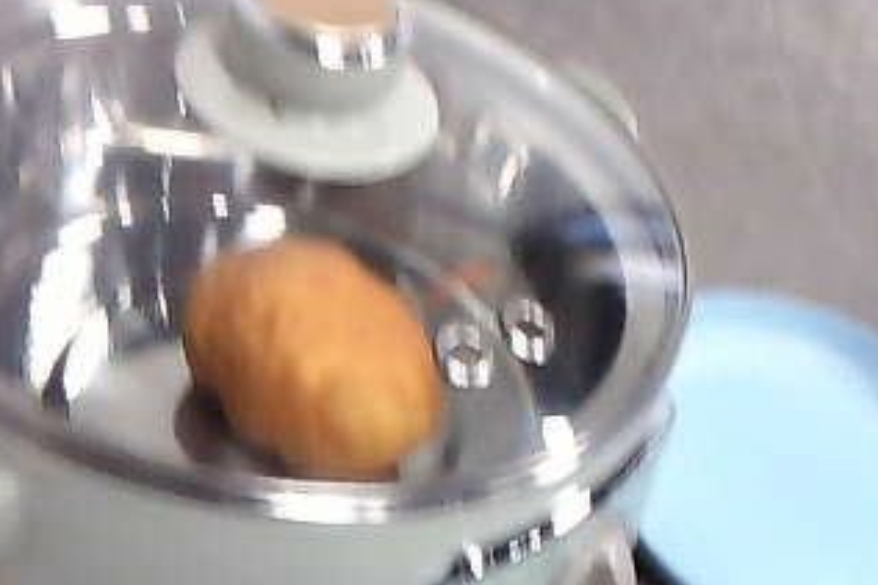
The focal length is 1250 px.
Of the two objects, the lid seen at [101, 112] and the golden-brown potato seen at [314, 356], the one with the shorter real length is the golden-brown potato.
Pushing the blue plate seen at [837, 508] to the golden-brown potato seen at [314, 356] moves it, in depth from the camera, closer
Toward the golden-brown potato seen at [314, 356], the lid seen at [101, 112] must move in the image in this vertical direction: down.
The horizontal direction the golden-brown potato seen at [314, 356] must move in the image to reach the blue plate seen at [837, 508] is right.
In the image, the golden-brown potato seen at [314, 356] is, relative to the lid seen at [101, 112], on the right.
the on-screen vertical direction for getting the lid seen at [101, 112] to the blue plate seen at [837, 508] is down
